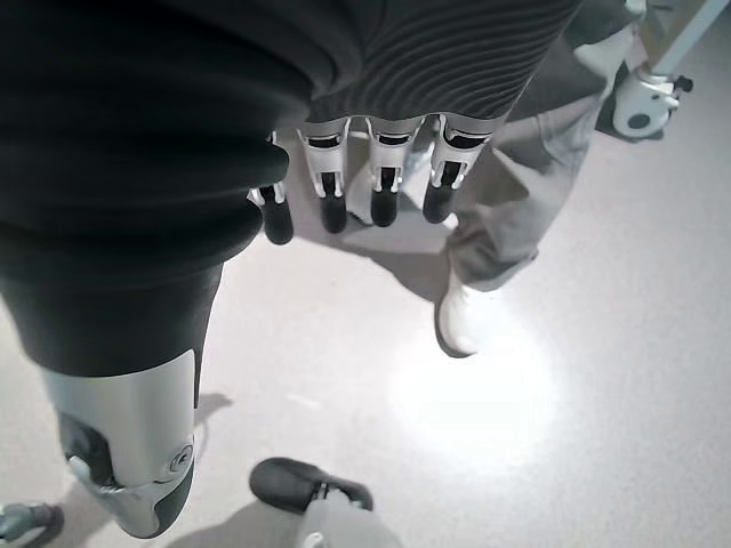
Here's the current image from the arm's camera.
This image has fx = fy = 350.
### what is distance between point (597, 304) and point (648, 203)
Report lengths in inches. Format: JSON
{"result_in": 9.7}

### what is distance between point (570, 317) and point (557, 395)
Report lengths in inches. Format: JSON
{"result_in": 5.1}

### what is distance between point (227, 325) and point (403, 399)
Report lengths in inches. Format: JSON
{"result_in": 12.4}

### distance from camera to point (557, 395)? Report lengths in inches. Format: JSON
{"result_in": 21.4}

### What's the range from the camera to point (227, 325)? Report lengths in inches. Format: JSON
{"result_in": 23.5}

### How far into the scene is point (597, 304), counting from the camera? Report lengths in inches. Format: JSON
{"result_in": 23.2}

